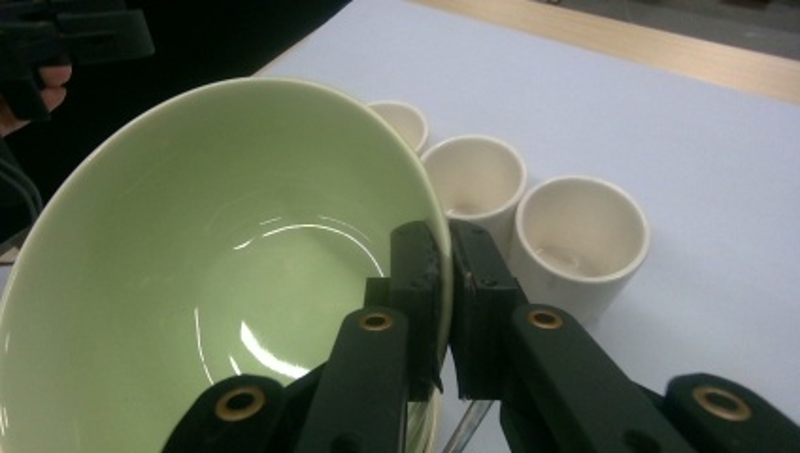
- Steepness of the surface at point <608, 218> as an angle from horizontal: 77°
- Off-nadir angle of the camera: 36°
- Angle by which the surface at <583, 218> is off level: 81°
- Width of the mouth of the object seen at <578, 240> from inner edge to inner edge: 5.6 centimetres
